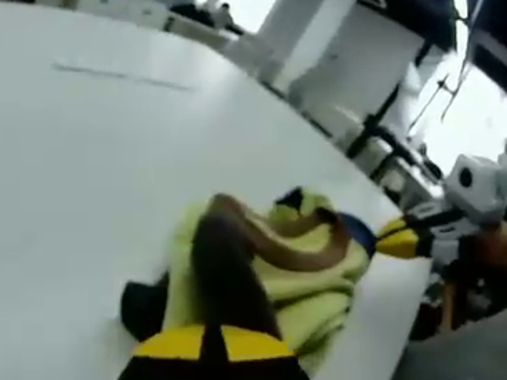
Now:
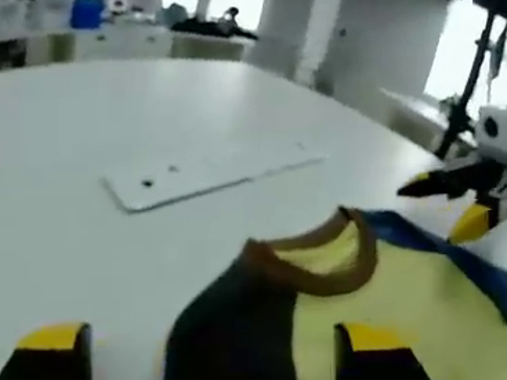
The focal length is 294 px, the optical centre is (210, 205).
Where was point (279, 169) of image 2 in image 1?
[152, 82]
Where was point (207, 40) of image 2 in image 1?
[197, 27]
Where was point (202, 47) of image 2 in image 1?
[190, 31]
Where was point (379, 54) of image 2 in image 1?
[362, 83]
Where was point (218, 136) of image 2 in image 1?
[129, 63]
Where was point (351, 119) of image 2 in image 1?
[258, 93]
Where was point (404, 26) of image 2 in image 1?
[394, 64]
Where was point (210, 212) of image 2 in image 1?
[95, 80]
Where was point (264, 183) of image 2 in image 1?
[135, 82]
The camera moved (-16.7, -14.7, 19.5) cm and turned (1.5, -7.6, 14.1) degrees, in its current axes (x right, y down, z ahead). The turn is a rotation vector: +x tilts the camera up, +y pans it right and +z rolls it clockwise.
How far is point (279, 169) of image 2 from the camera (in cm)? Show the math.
Same point in image 1: (152, 82)
Lens distortion: too large to triangulate
Depth: about 32.2 cm
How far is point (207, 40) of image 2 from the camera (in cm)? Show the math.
Same point in image 1: (197, 27)
Lens distortion: too large to triangulate
Depth: about 220.4 cm
